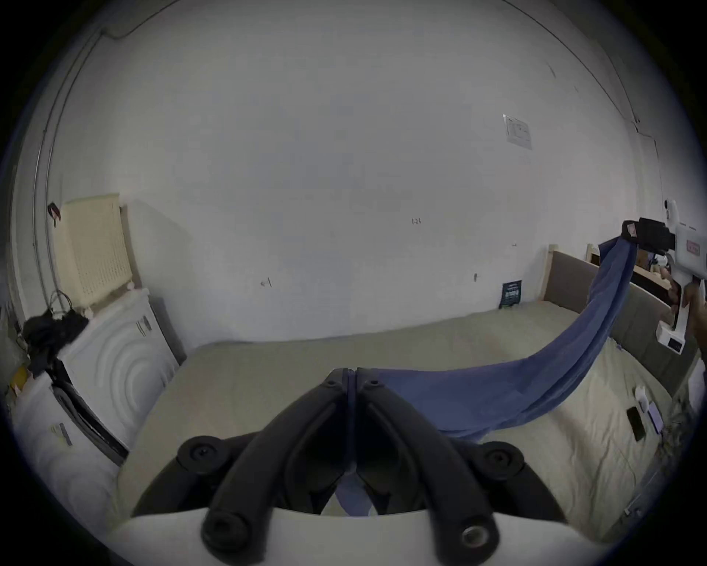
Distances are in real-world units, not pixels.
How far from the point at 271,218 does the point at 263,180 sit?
0.152 meters

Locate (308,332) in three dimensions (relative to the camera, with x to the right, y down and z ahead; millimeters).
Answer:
(-207, 223, 916)

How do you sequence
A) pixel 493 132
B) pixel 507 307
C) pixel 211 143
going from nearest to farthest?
1. pixel 211 143
2. pixel 493 132
3. pixel 507 307

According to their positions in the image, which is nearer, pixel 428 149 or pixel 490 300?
pixel 428 149

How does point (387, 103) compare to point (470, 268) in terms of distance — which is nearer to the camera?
point (387, 103)

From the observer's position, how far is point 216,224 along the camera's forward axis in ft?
2.315

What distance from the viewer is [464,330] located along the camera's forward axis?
0.837 metres

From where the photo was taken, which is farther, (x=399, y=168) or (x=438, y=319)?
(x=438, y=319)

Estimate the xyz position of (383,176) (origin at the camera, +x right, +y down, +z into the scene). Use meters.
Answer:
(0.113, -0.410, 0.726)

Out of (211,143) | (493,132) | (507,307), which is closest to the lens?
(211,143)

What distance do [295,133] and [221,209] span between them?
0.409 m

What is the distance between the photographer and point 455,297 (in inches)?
37.50

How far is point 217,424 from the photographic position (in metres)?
0.437

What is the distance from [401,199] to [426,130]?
326 mm

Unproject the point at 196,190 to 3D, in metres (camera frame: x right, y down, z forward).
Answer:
(-0.646, -0.383, 0.641)

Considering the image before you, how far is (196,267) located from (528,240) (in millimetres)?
1706

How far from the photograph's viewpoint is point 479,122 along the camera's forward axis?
0.662 meters

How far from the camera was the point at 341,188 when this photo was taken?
0.726 metres

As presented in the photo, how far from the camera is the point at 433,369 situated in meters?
0.643

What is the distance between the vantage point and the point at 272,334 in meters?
0.899

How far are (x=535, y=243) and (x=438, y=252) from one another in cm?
71.7

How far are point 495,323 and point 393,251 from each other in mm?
609

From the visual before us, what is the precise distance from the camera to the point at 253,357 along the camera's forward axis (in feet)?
2.488
